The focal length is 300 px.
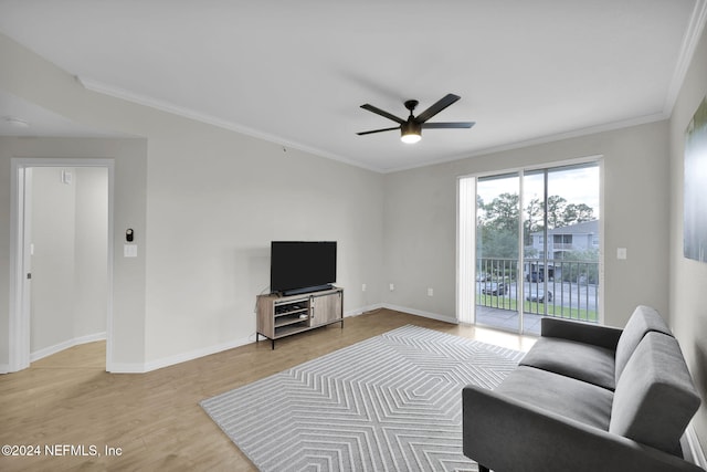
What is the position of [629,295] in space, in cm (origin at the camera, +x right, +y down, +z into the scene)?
(301, 65, 325)

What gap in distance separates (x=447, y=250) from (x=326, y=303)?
2.11 m

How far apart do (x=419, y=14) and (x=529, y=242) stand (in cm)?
352

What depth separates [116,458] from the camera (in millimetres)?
1757

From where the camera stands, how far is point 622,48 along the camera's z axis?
2.02 m

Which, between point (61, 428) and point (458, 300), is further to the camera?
point (458, 300)

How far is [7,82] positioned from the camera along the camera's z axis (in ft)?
6.40

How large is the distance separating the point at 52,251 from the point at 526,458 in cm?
463

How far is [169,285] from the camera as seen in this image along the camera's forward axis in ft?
9.88

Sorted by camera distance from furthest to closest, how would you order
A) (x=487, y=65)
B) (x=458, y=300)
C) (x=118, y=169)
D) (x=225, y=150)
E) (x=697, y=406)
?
(x=458, y=300), (x=225, y=150), (x=118, y=169), (x=487, y=65), (x=697, y=406)

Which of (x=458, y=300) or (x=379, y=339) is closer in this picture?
(x=379, y=339)

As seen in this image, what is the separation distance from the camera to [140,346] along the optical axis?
285cm

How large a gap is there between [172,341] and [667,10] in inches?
178

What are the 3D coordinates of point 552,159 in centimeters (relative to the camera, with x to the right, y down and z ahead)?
(253, -97, 378)

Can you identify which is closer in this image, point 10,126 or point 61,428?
point 61,428

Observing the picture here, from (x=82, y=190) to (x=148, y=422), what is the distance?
3.02m

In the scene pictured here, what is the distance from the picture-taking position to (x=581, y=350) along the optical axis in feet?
7.29

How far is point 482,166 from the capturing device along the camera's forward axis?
14.5 feet

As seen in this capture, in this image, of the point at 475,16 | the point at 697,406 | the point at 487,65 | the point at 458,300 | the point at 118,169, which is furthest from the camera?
the point at 458,300

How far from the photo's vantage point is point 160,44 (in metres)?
2.04

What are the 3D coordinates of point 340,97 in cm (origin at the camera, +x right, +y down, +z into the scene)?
(-12, -128, 277)

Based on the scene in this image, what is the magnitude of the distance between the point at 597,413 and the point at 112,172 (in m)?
4.07

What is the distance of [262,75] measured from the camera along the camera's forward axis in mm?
2418
